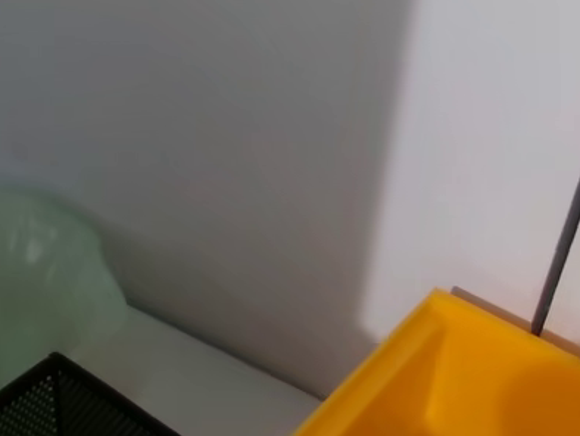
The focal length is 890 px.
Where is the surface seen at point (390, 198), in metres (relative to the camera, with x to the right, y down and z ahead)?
(0.044, -0.009, 0.389)

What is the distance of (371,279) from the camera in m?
0.417

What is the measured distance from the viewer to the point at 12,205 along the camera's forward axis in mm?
496

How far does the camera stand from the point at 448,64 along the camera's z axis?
0.346 metres

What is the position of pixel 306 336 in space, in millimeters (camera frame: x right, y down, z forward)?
(9, 61, 458)

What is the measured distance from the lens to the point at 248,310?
471 millimetres

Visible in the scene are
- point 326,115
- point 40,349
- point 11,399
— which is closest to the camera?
point 11,399

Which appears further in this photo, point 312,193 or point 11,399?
point 312,193

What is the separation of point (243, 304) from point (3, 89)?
0.582 feet

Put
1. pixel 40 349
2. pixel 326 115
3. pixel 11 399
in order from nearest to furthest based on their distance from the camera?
pixel 11 399 → pixel 326 115 → pixel 40 349

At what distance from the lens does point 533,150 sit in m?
0.345

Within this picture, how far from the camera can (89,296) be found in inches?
18.33

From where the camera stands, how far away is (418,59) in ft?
1.154

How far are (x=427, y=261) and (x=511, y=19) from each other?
11.5cm

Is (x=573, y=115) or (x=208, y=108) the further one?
(x=208, y=108)

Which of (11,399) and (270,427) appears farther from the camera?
(270,427)

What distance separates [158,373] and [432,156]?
0.196 meters

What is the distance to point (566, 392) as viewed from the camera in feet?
1.153

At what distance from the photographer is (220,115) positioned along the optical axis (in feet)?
1.368

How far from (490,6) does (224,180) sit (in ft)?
0.528

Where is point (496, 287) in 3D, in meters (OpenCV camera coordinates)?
(0.088, 0.030, 0.383)

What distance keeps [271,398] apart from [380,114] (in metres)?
0.172

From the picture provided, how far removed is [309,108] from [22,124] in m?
0.189
